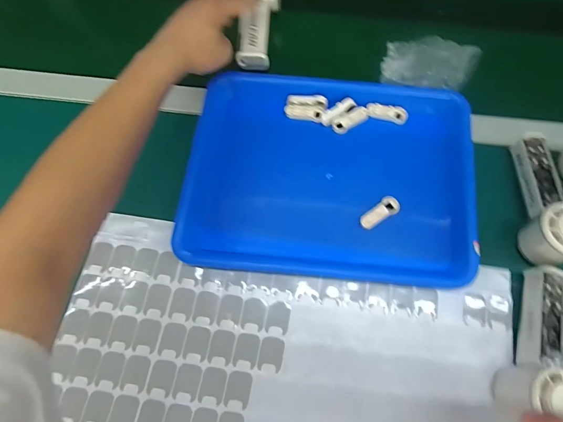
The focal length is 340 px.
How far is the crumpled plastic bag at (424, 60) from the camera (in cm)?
45.1
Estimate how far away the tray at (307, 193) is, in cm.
42.2
